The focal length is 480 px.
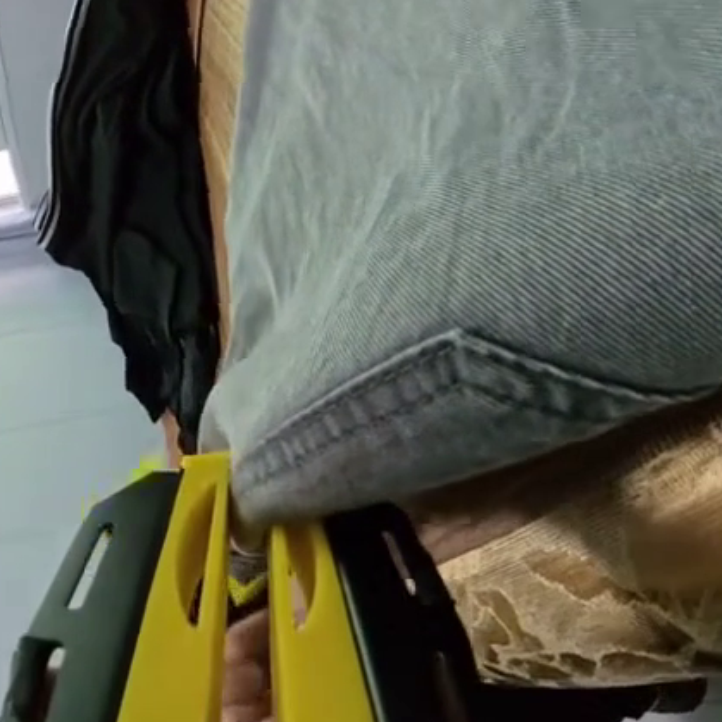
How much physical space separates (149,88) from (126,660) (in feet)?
2.611

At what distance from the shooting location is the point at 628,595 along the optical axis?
138 mm

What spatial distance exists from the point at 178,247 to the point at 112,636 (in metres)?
0.710

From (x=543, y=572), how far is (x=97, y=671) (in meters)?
0.161

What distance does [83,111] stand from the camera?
0.681m

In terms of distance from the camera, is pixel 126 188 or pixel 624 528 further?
pixel 126 188

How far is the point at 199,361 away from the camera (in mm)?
710

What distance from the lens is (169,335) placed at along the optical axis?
2.453ft

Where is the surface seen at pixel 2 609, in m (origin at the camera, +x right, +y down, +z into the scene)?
(-1.323, 0.879, 1.273)

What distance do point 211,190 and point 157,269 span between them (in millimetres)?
174

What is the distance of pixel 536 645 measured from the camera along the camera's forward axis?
0.579 feet

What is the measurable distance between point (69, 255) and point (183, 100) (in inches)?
16.22

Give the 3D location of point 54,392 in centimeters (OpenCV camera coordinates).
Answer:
(-134.8, 8.3, 184.8)

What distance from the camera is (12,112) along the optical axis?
1.738 m

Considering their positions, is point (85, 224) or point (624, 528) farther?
point (85, 224)

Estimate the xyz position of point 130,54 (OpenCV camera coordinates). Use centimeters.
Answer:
(-32.6, -51.3, 64.7)

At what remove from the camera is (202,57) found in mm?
601

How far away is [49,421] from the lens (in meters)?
1.765

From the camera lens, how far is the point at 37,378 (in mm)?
1853

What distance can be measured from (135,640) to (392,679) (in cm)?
4.1
